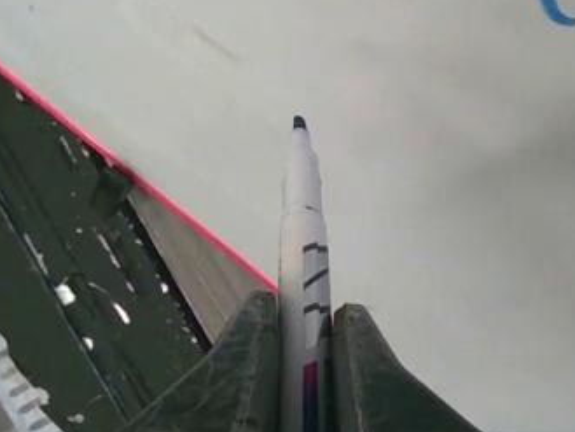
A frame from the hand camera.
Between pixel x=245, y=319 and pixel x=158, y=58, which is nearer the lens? pixel x=245, y=319
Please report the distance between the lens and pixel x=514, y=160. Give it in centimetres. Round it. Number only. 21
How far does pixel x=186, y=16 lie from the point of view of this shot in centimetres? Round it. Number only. 26
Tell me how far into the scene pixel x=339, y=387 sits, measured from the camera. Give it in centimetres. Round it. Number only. 10
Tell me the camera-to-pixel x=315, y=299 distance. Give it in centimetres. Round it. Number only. 14
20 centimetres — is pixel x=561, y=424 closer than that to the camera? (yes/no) no
